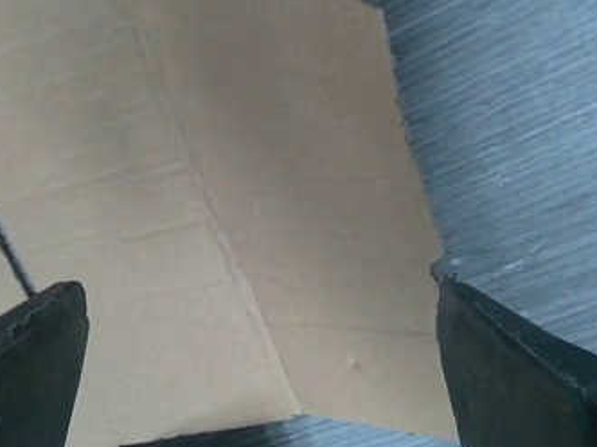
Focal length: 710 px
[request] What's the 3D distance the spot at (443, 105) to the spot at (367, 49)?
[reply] About 2.3 cm, straight-line.
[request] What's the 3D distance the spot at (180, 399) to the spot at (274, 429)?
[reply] About 3.1 cm, straight-line.
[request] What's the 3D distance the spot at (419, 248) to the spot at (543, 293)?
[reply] About 3.6 cm, straight-line.
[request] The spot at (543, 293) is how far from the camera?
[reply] The depth is 19.5 cm.
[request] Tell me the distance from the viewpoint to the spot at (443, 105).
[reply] I'd say 17.4 cm.
